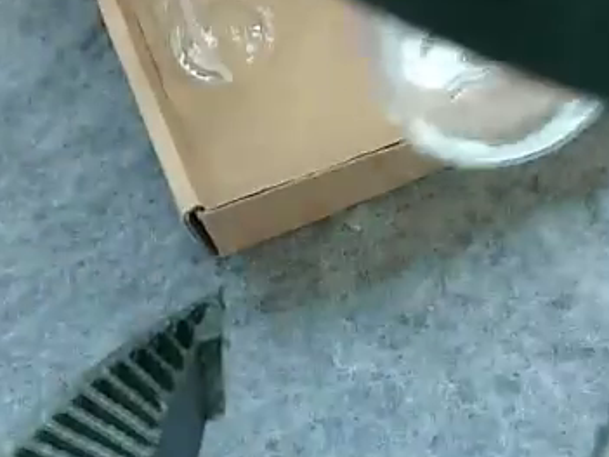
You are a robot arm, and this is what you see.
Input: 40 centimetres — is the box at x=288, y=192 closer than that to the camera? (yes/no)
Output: yes
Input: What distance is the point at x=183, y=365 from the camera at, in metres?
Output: ~0.114 metres
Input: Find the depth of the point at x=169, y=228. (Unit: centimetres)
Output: ~24.9 centimetres
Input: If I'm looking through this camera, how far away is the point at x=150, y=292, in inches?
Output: ~9.6 inches
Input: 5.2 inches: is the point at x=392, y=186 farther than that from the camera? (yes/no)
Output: yes
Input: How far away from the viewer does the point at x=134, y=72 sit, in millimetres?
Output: ~221 millimetres
